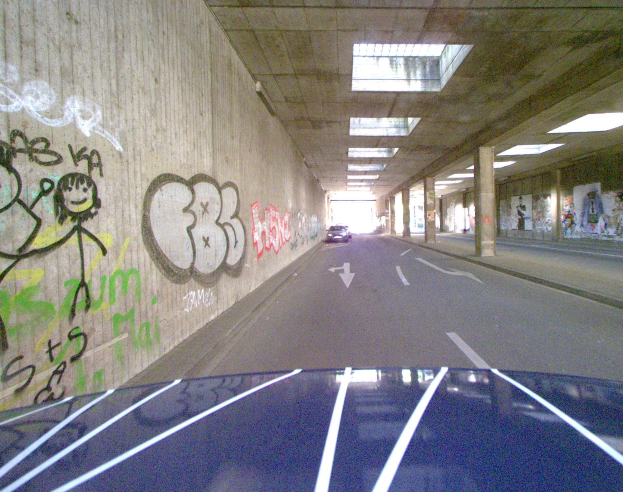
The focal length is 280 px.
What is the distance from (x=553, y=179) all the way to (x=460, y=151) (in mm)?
10002

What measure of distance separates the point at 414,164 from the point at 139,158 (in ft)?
48.3

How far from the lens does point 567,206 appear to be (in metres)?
15.1

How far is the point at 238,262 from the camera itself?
587 cm

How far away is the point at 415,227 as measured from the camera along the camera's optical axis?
173 feet

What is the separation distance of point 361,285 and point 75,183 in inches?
244

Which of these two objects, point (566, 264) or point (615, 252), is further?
point (615, 252)

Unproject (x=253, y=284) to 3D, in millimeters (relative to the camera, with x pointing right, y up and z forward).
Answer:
(-1253, -857, 6778)

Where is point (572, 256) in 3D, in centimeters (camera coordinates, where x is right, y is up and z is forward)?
(1106, -49, 1071)

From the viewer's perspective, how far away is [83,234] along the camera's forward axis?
259cm

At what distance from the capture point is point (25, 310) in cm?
220

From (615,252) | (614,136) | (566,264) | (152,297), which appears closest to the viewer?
(152,297)

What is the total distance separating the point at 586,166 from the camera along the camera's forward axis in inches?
535

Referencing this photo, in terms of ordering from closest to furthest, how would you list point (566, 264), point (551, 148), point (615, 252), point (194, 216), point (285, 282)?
point (194, 216) → point (285, 282) → point (566, 264) → point (615, 252) → point (551, 148)

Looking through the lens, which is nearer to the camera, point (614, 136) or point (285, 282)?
point (285, 282)

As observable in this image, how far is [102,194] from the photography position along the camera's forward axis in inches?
108

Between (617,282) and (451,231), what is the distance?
2998 cm

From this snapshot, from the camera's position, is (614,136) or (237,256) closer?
(237,256)

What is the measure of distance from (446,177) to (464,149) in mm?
9998

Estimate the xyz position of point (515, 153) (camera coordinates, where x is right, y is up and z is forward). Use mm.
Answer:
(10619, 4795, 13213)

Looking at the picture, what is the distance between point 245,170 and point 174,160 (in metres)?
2.57

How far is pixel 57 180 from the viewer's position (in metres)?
2.35

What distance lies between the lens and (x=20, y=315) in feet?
7.10
